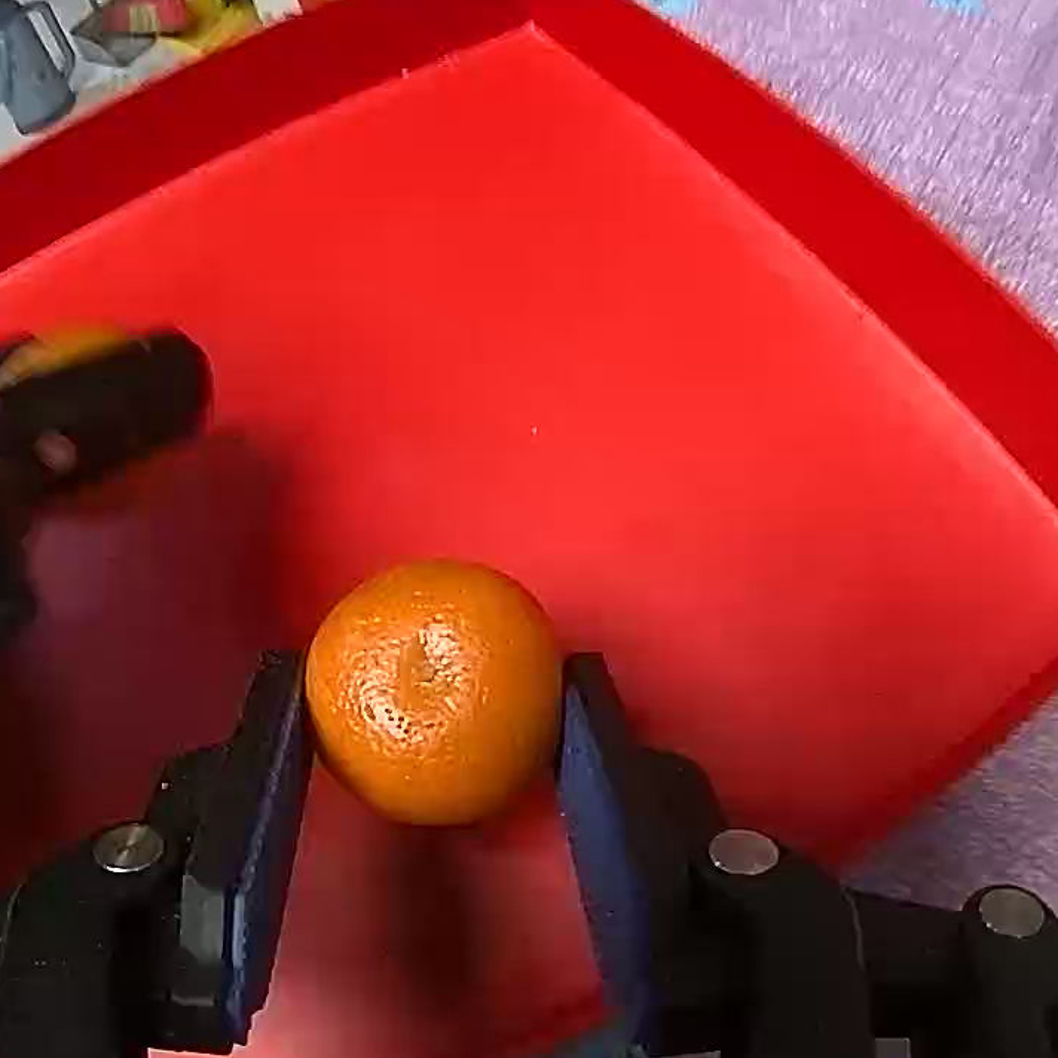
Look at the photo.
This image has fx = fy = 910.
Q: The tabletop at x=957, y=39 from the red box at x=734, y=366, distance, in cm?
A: Looks like 16.6 centimeters.
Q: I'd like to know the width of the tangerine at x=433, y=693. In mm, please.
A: About 32 millimeters, judging by the image.
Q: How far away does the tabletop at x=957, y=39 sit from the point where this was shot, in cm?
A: I'd say 23.5 centimeters.
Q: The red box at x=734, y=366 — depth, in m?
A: It's roughly 0.179 meters from the lens.
